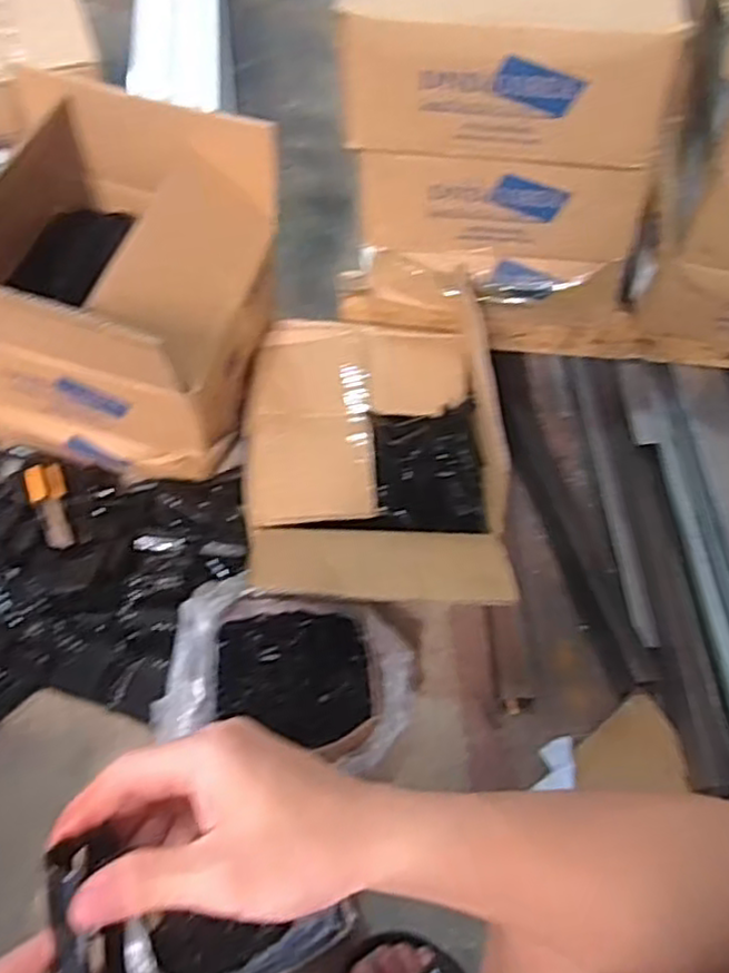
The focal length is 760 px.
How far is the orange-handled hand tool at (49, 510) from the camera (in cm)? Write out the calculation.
Edge pixels: (39, 461), (60, 549)
Real span parallel to the image plane ~ 10.9 cm
Span in pixels = sqrt((60 - 39)**2 + (549 - 461)**2) = 90 px
Distance = focal length * real span / span in pixels = 760 * 10.9 / 90 = 92.0 cm
